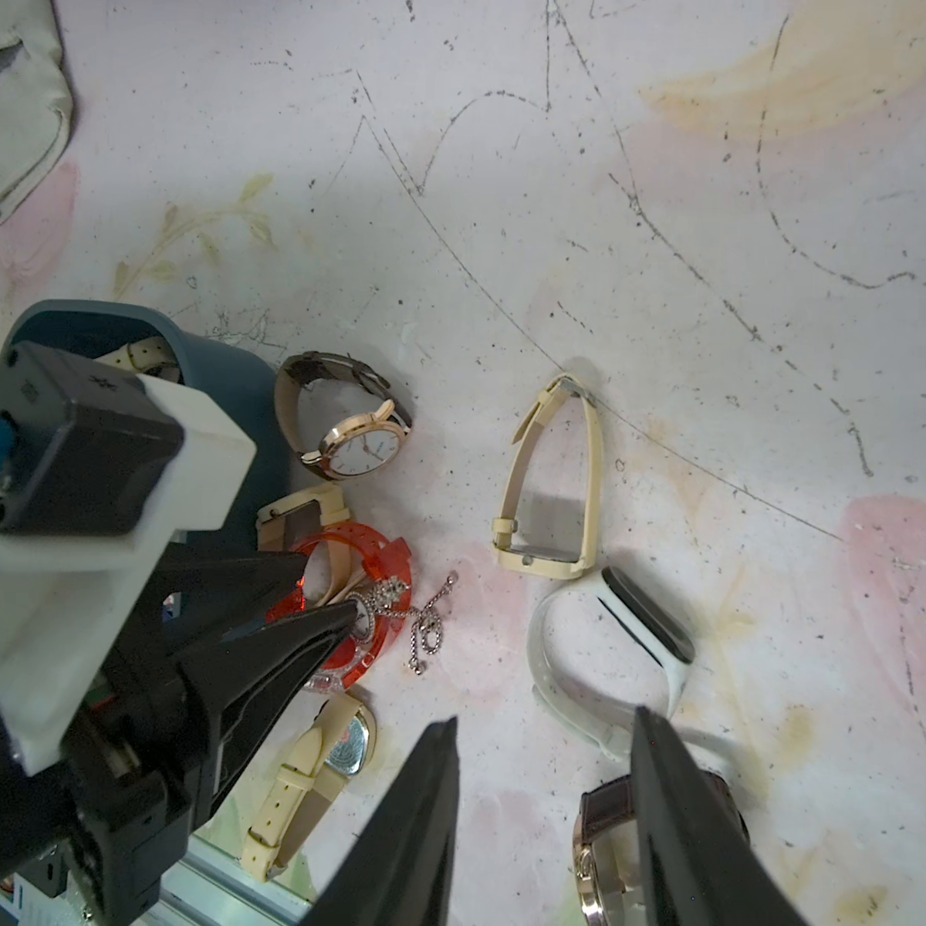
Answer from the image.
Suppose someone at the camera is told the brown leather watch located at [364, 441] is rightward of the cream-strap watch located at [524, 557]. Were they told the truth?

no

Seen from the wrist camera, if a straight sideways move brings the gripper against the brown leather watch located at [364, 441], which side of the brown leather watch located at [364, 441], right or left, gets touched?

right

